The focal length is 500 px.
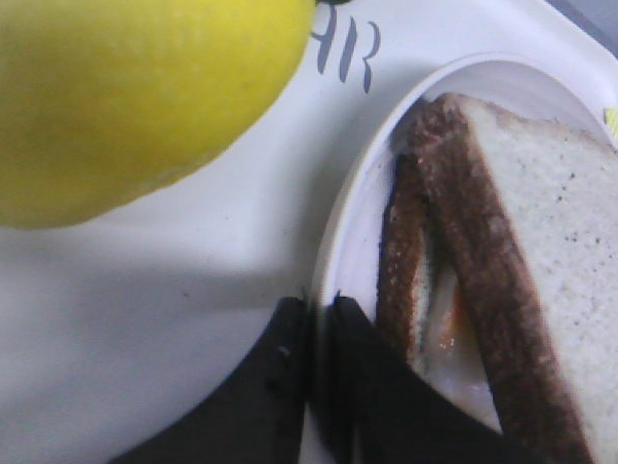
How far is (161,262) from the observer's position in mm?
127

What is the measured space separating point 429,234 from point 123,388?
3.81 inches

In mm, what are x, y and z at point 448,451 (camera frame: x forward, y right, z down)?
(63, 17, 27)

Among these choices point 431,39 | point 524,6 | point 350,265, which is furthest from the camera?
point 524,6

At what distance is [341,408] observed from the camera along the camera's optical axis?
9.6cm

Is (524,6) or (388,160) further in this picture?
(524,6)

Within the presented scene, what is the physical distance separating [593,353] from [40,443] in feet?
0.450

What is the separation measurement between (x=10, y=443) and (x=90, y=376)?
1.9 centimetres

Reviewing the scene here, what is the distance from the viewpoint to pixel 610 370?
141 mm

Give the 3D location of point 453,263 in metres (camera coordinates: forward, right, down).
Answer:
(0.151, 0.043, 0.009)

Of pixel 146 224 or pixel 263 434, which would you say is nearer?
pixel 263 434

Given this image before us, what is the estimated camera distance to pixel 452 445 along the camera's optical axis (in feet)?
0.209

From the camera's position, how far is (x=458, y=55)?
0.749ft

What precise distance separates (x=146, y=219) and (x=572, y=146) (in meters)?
0.147

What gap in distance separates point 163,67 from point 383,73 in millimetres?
134

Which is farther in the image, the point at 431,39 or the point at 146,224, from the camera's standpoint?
the point at 431,39

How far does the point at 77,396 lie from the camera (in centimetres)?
11.1

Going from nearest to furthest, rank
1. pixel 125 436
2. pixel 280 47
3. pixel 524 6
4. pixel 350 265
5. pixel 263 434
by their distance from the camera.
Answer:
pixel 263 434 < pixel 280 47 < pixel 125 436 < pixel 350 265 < pixel 524 6

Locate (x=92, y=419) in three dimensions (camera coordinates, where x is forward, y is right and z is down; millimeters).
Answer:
(113, -47, 41)

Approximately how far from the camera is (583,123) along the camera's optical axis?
0.681 feet

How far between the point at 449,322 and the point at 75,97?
0.123 meters

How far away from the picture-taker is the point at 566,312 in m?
0.138

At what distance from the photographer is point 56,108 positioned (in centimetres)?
6.8
